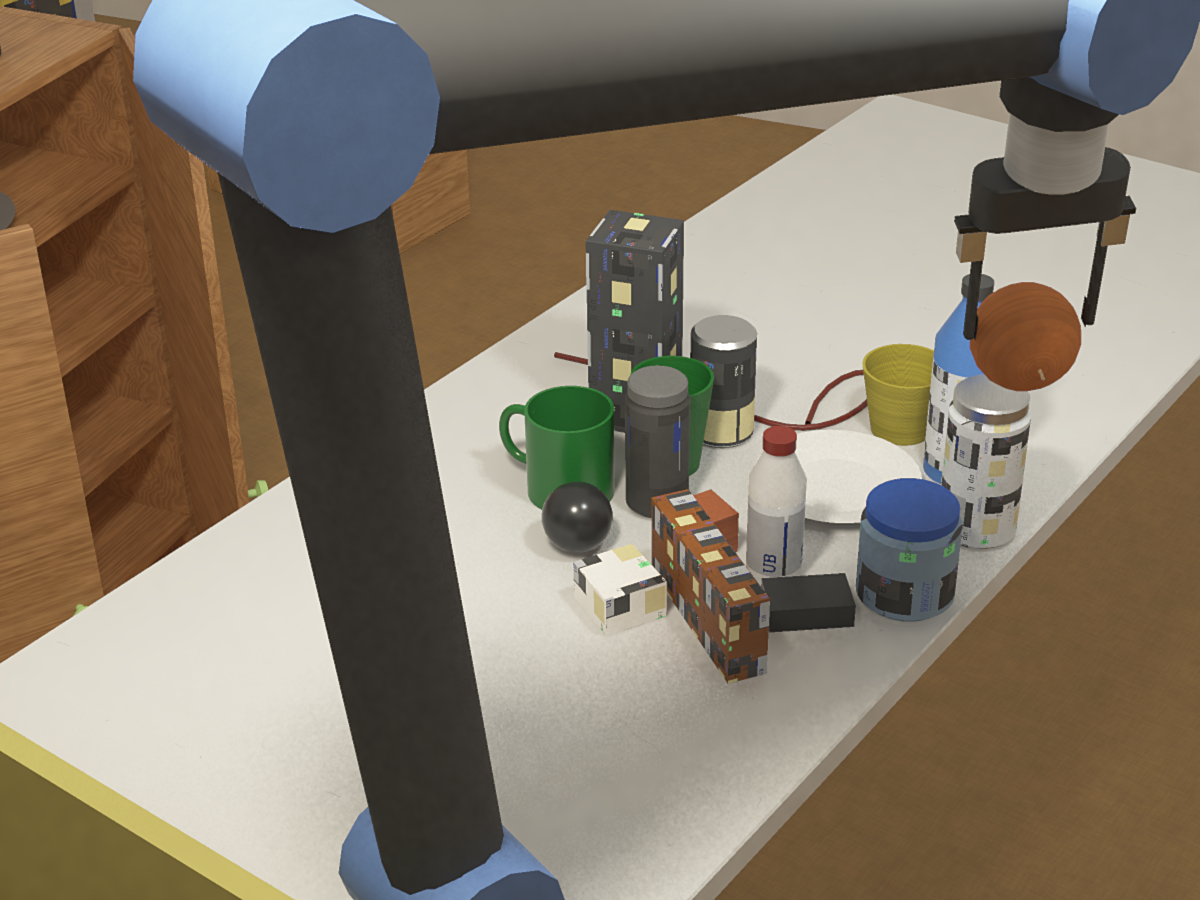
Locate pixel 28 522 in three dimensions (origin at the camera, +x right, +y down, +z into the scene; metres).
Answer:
(-0.622, 0.079, 2.094)

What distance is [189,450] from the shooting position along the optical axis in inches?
105.48

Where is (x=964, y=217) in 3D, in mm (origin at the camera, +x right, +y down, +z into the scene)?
(260, -166, 1370)

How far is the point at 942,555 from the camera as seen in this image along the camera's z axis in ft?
5.475

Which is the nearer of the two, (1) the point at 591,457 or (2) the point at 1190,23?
(2) the point at 1190,23

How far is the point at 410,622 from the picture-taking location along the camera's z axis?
1.127 m

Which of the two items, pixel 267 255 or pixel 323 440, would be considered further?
pixel 323 440

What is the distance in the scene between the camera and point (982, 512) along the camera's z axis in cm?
176.8

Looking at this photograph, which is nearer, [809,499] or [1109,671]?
[809,499]

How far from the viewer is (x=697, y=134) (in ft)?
14.440

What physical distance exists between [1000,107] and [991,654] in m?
1.766

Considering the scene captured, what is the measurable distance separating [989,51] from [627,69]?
0.882 ft

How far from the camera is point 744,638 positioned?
1619 mm

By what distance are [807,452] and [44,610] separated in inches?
34.70

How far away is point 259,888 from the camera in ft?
4.109

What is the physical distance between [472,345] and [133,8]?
198.9cm

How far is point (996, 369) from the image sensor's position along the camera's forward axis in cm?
144.1
